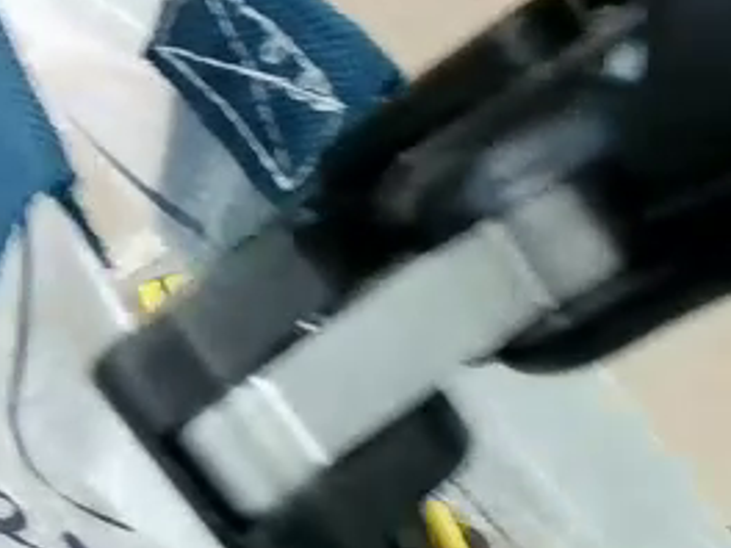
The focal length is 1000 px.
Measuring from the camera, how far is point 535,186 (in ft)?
0.262

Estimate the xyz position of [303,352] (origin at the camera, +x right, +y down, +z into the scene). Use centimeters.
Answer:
(-0.5, 0.7, 8.4)

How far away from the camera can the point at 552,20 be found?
3.83 inches

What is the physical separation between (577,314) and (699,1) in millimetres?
29

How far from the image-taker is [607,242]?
0.079 m

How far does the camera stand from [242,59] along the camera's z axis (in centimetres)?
12.5

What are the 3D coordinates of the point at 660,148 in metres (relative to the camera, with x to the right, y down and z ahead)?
(0.022, -0.010, 0.072)

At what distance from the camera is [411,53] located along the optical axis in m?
0.474

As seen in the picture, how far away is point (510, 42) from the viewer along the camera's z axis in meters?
0.100

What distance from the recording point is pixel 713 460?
0.440 m

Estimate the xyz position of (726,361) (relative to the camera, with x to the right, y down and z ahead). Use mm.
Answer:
(174, 40, 459)

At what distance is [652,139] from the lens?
0.072m

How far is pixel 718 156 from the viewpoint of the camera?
6.9cm
